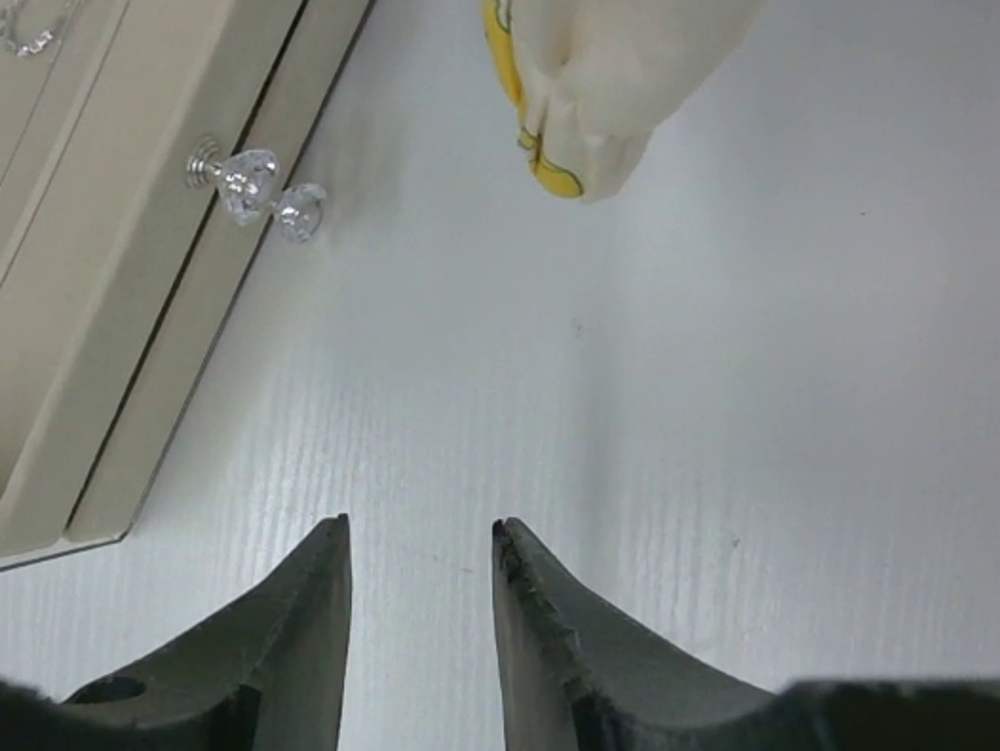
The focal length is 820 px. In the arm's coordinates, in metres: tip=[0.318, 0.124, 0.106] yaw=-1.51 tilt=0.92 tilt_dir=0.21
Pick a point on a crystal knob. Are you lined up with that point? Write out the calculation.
Crystal knob: at (244, 173)
Going straight down, the gripper lands at: (482, 504)
Gap right in the image ≈ -0.058 m
Gap up in the image ≈ 0.088 m
Image right, in the arm's axes = (cos(yaw), sin(yaw)) = (cos(-1.51), sin(-1.51)) = (0.061, -0.998)
Image up, in the arm's axes = (-sin(yaw), cos(yaw)) = (0.998, 0.061)
Move = gap right × image right + gap up × image up = -0.058 × (0.061, -0.998) + 0.088 × (0.998, 0.061) = (0.084, 0.063) m
New position = tip + move = (0.318, 0.124) + (0.084, 0.063) = (0.402, 0.187) m
Length of the move = √(0.084² + 0.063²) = 0.105 m
Lined up (within 0.02 m)? 0.105 ≥ 0.02, so no
